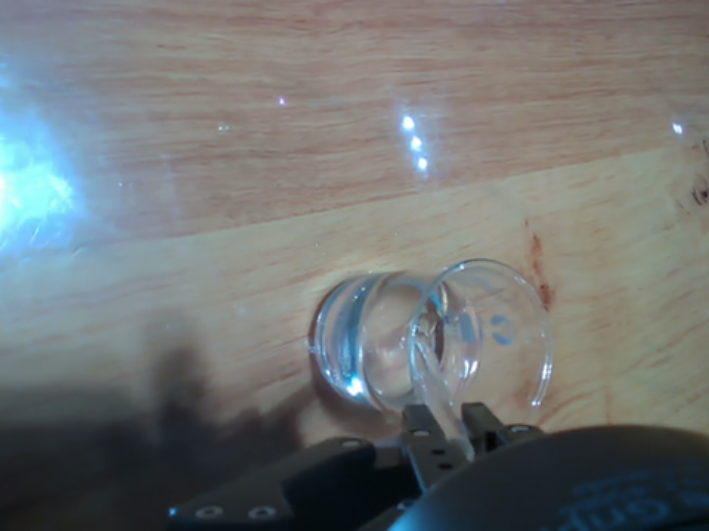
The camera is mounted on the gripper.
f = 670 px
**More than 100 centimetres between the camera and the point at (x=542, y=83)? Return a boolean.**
False

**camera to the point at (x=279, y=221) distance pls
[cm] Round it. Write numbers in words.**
Thirty-six centimetres.

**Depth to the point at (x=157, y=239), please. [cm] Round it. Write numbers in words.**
Thirty-three centimetres.

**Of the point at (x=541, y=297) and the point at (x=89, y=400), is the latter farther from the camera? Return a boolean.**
False

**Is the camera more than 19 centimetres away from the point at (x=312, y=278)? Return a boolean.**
True

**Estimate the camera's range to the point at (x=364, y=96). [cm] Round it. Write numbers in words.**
Thirty-nine centimetres.

